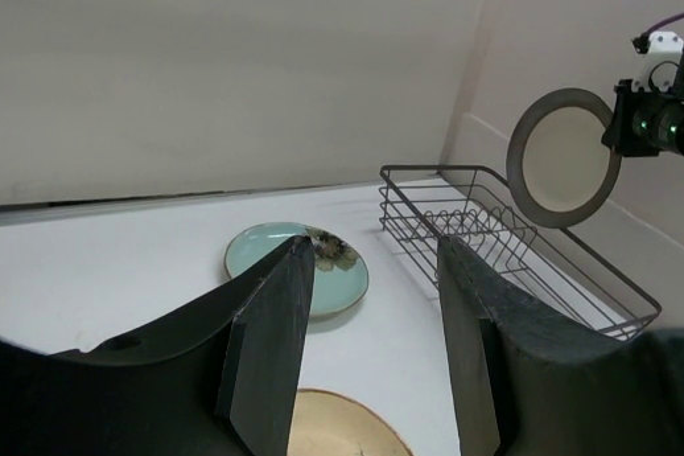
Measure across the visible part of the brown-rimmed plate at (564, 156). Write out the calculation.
Physical size: about 20.8 cm
Edges: (550, 93), (573, 225)
Size in pixels = sqrt((573 - 550)^2 + (225 - 93)^2) = 134 px
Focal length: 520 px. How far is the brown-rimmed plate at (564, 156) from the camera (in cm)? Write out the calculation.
Distance = focal length * physical size / size in pixels = 520 * 20.8 / 134 = 80.7 cm
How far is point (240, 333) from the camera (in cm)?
8.2
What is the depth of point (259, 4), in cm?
76.7
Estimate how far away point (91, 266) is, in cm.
62.7
